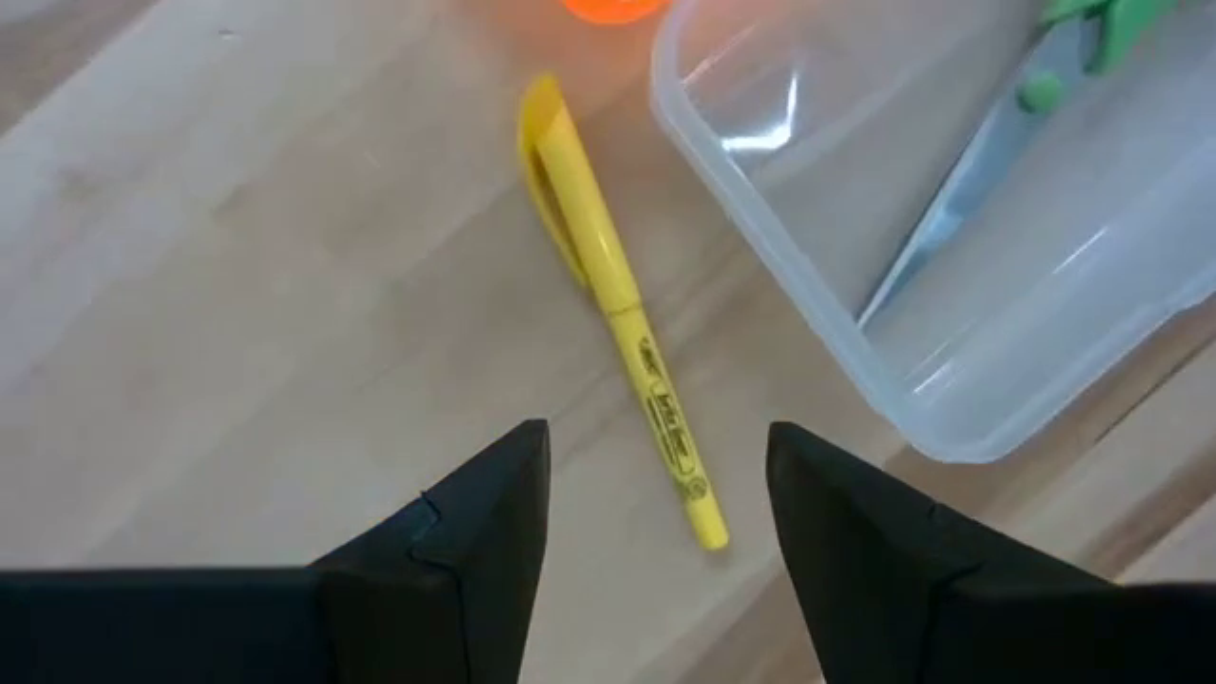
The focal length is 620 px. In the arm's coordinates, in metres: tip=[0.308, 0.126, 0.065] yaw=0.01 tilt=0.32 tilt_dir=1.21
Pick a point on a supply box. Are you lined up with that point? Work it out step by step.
Supply box: at (760, 114)
Going straight down, the gripper lands at: (620, 401)
Error right in the picture: about 0.038 m
Error up in the picture: about 0.080 m
Picture right, in the arm's axes = (cos(yaw), sin(yaw)) = (cos(0.01), sin(0.01)) = (1.000, 0.010)
Picture up, in the arm's axes = (-sin(yaw), cos(yaw)) = (-0.010, 1.000)
Move = error right * picture right + error up * picture up = 0.038 * (1.000, 0.010) + 0.080 * (-0.010, 1.000) = (0.037, 0.080) m
Goal = tip + move = (0.308, 0.126) + (0.037, 0.080) = (0.345, 0.206) m
Length of the move = sqrt(0.037^2 + 0.080^2) = 0.088 m
Lined up (within 0.02 m)? 0.088 >= 0.02, so no
